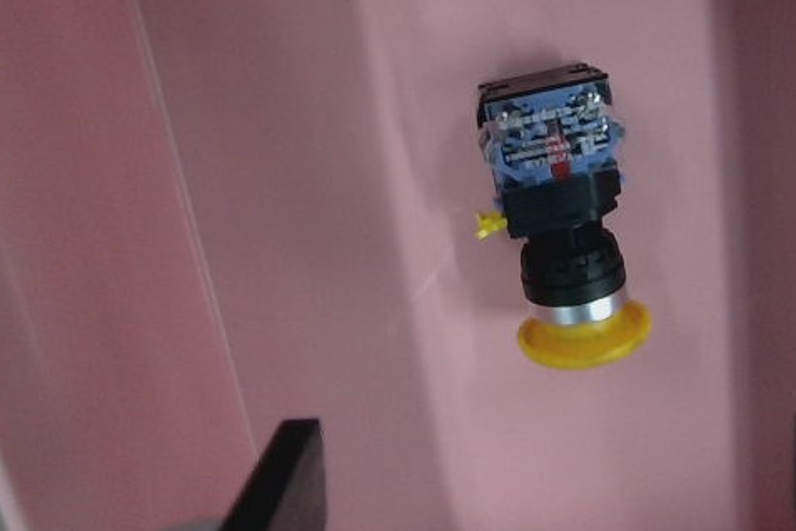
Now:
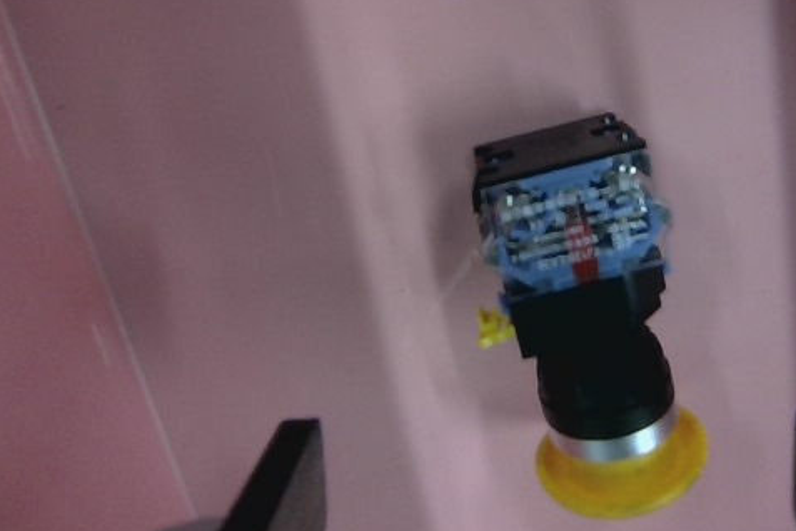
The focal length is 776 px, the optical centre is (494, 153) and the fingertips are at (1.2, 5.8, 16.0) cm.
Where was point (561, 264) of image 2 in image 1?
[542, 165]
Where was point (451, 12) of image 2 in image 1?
out of view
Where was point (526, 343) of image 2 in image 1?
[514, 228]
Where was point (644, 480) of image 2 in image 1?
[601, 343]
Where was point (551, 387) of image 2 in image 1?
[531, 268]
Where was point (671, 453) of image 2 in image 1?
[622, 326]
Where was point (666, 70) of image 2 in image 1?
[627, 33]
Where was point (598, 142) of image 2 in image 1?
[572, 76]
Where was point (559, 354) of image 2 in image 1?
[538, 240]
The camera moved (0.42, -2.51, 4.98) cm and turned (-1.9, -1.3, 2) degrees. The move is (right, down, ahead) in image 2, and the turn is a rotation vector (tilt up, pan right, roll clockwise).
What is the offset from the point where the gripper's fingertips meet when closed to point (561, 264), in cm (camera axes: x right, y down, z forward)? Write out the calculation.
In image 1: (542, 165)
Lens distortion: small
With the camera's turn undone = (542, 165) rotated by (1.9, 1.3, -2) degrees = (560, 137)
Disparity in y = 137 − 264 = -127 px
Pixels from centre = 137 − 153 = -16 px
Depth = (focal length × move down − pixels from centre × move ahead) / disparity = (776 × (-2.51) − (-16) × 4.98) / (-127) = (-1947.76 − (-79.68)) / (-127) = -1868.08 / (-127) = 14.7 cm
Right of the camera = (x − centre x) × depth / focal length = (561 − 494) × 14.7 / 776 = 1.3 cm
Down from the camera = (y − centre y) × depth / focal length = (264 − 153) × 14.7 / 776 = 2.1 cm
From the fingertips = (right, down, depth) − fingertips = (1.3, 2.1, 14.7) − (1.2, 5.8, 16.0) = (0.1, -3.7, -1.3) cm
Between the fingers? no
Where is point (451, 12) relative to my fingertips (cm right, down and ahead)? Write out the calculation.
In image 1: out of view, so can't triangulate
Estimated depth ≈ 16.2 cm
Right of the camera = (x − centre x) × depth / focal length = (451 − 494) × 16.2 / 776 = -0.9 cm
Down from the camera = (y − centre y) × depth / focal length = (12 − 153) × 16.2 / 776 = -2.9 cm
From the fingertips = (right, down, depth) − fingertips = (-0.9, -2.9, 16.2) − (1.2, 5.8, 16.0) = (-2.1, -8.7, 0.2) cm
Between the fingers? no
